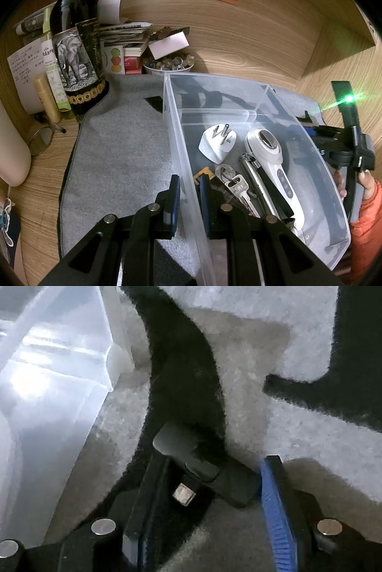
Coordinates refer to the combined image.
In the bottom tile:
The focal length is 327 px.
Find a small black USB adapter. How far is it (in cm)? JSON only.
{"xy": [226, 480], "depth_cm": 11.7}
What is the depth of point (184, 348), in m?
0.162
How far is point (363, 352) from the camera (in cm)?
16.2
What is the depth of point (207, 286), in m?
0.185
